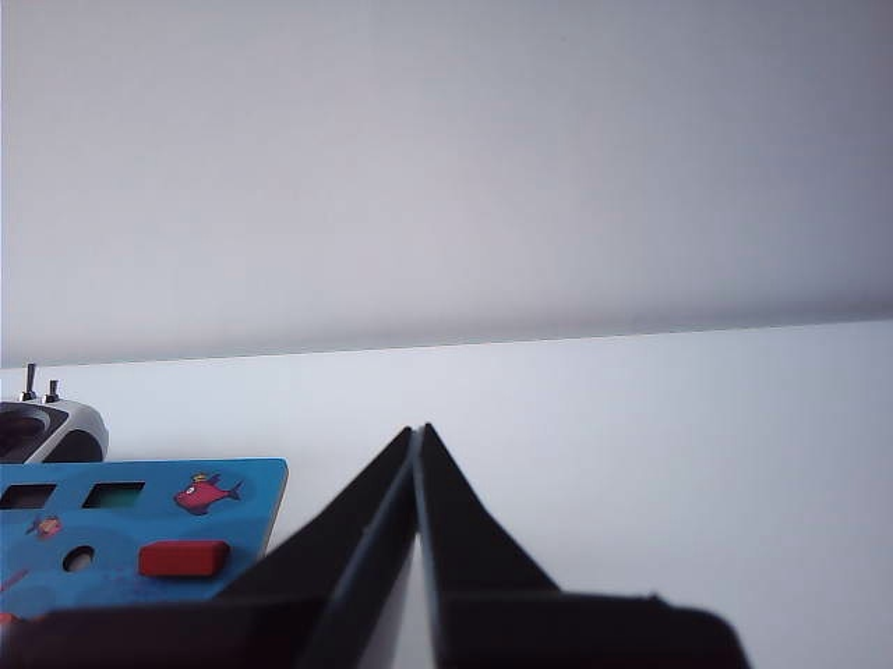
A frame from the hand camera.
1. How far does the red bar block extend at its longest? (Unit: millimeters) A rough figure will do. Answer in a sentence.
In the real world, the longest dimension of the red bar block is about 35 millimetres.
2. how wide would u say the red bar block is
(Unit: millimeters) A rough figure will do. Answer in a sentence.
In reality, the red bar block is 14 millimetres wide.
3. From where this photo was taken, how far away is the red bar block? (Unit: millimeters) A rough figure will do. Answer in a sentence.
The red bar block lies at roughly 260 millimetres from the camera.
